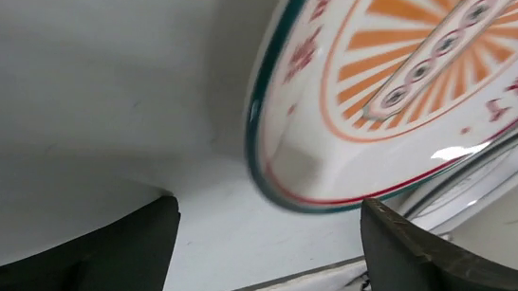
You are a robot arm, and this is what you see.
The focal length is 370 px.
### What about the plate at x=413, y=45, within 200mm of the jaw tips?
yes

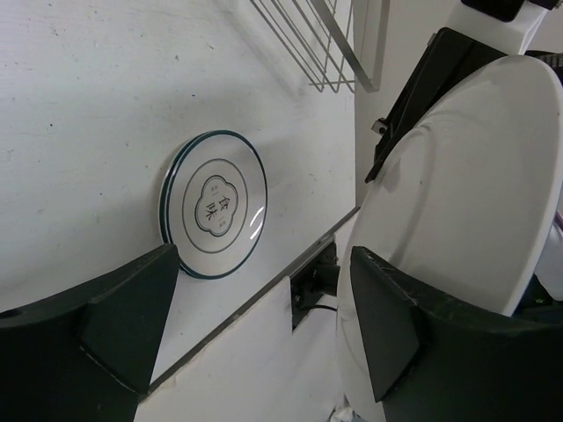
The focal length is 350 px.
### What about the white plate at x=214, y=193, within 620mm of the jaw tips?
yes

